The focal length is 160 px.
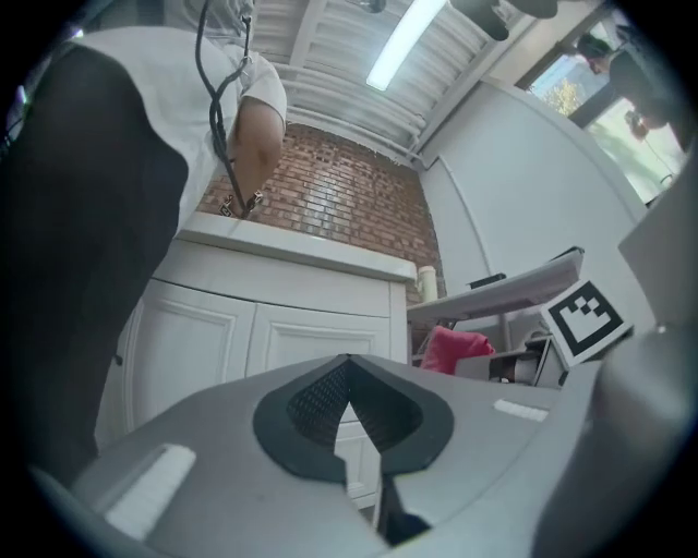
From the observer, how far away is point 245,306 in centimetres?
27.4

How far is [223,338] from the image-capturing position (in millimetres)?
241

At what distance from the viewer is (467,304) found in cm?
51.7

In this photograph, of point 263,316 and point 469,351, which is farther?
point 263,316

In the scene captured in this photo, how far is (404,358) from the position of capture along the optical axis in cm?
36.0

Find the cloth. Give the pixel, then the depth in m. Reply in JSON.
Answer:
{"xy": [453, 350], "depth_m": 0.174}

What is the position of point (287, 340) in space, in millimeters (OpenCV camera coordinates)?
(-115, 119, 286)

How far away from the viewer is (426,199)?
5.209 feet

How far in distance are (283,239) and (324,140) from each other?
5.085ft

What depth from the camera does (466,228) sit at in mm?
1137

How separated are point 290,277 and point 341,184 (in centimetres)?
107.8

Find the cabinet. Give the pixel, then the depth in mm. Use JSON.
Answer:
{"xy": [263, 328], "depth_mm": 274}

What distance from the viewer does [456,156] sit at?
1236 mm

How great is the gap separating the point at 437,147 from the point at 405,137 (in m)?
0.426

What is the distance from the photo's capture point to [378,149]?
158.7 cm

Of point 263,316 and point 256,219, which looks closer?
point 263,316

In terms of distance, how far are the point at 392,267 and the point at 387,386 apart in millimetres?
336

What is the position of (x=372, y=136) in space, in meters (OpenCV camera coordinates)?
(0.260, -1.561, 1.494)

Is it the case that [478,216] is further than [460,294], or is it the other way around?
[478,216]
